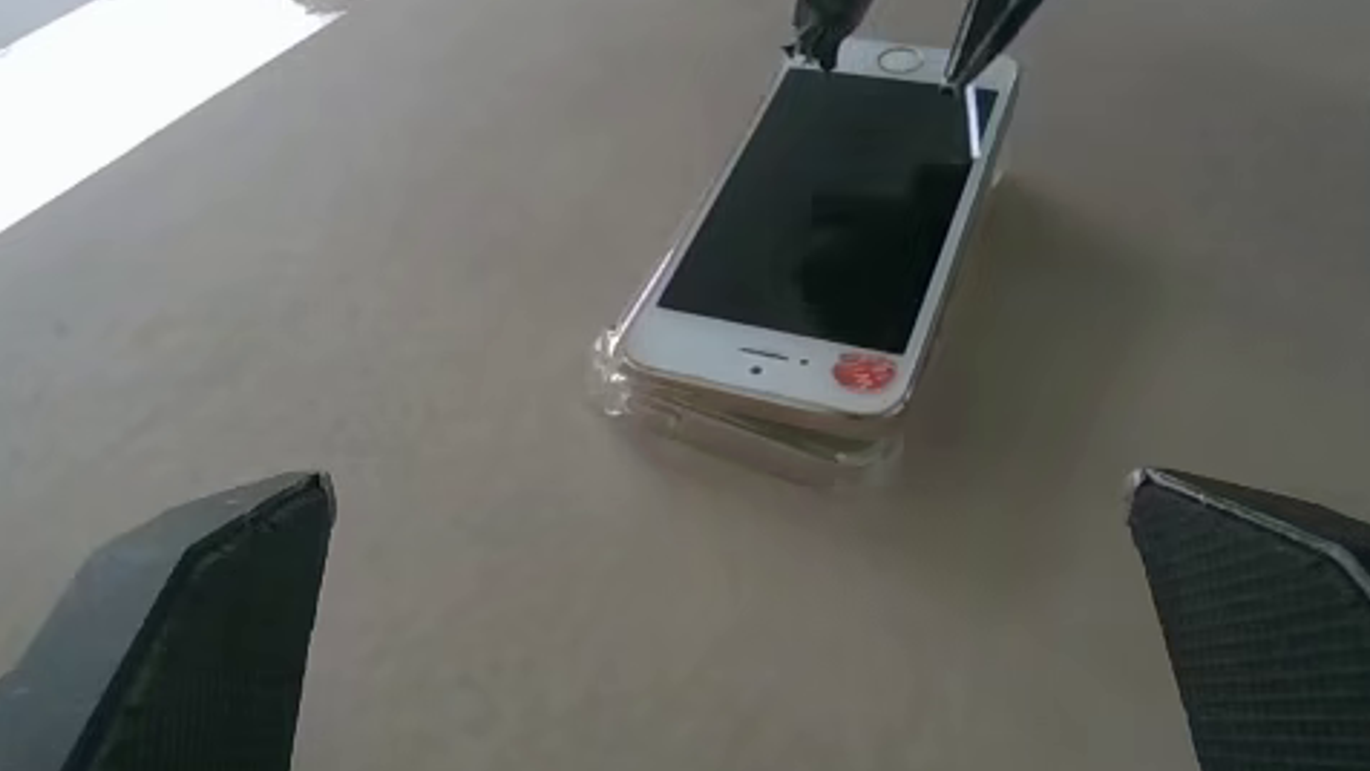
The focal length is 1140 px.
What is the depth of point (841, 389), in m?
0.203
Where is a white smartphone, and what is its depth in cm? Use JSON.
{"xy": [795, 297], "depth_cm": 21.7}
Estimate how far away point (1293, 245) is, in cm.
25.2
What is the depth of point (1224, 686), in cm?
8.7
